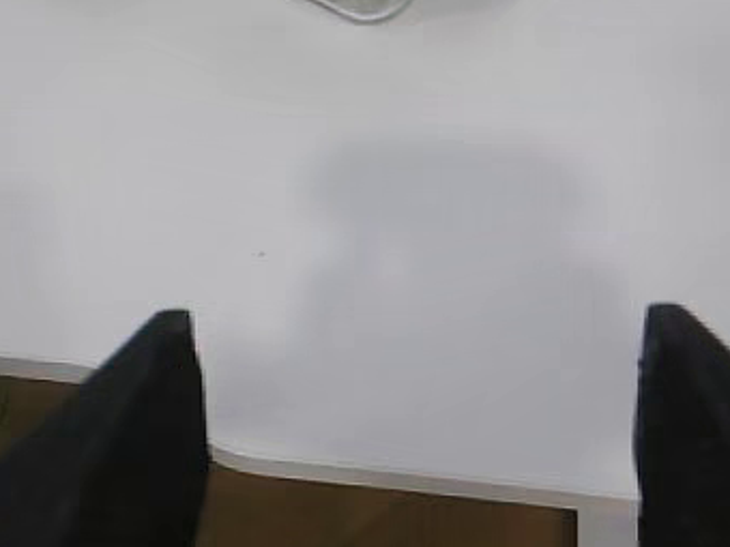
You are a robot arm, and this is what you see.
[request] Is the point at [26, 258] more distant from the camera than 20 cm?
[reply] Yes
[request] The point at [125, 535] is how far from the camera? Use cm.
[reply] The point at [125, 535] sits about 9.4 cm away.
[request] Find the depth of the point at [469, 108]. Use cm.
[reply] I'd estimate 41.8 cm.
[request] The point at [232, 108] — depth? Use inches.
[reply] I'd estimate 16.4 in.
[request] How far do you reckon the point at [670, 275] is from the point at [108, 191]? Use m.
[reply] Just about 0.210 m.
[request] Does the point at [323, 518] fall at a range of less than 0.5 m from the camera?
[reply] No
